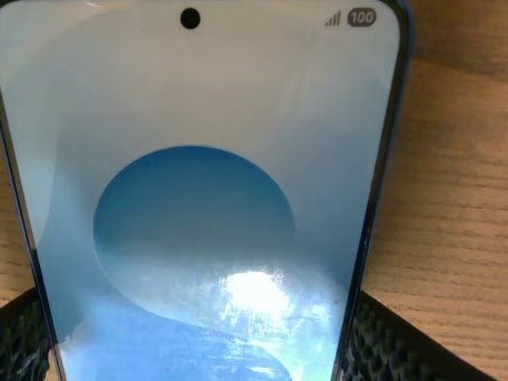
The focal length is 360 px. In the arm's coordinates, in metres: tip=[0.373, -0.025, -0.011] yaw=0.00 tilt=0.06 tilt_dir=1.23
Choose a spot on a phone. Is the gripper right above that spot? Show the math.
Phone: pixel (196, 98)
Going straight down, the gripper lands at: (196, 309)
Offset right in the image ≈ -0.001 m
Offset up in the image ≈ 0.056 m
Image right, in the arm's axes = (cos(yaw), sin(yaw)) = (cos(0.00), sin(0.00)) = (1.000, 0.000)
Image up, in the arm's axes = (-sin(yaw), cos(yaw)) = (0.000, 1.000)
Move = offset right * image right + offset up * image up = -0.001 * (1.000, 0.000) + 0.056 * (0.000, 1.000) = (-0.001, 0.056) m
Target = tip + move = (0.373, -0.025) + (-0.001, 0.056) = (0.372, 0.031) m
Distance to move = sqrt((-0.001)^2 + 0.056^2) = 0.056 m
Lined up (within 0.02 m)? 0.056 >= 0.02, so no
